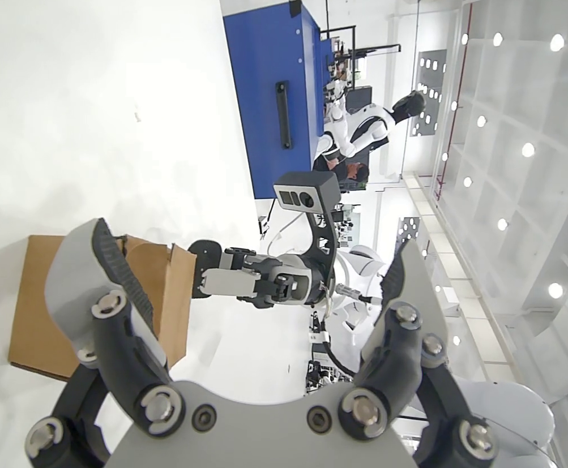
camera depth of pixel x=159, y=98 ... 11.4 in
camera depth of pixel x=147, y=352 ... 2.8 in
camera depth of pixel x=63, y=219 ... 7.2 in
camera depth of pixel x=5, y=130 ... 5.6 in
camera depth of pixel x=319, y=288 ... 12.3 in
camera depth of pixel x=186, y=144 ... 13.6 in
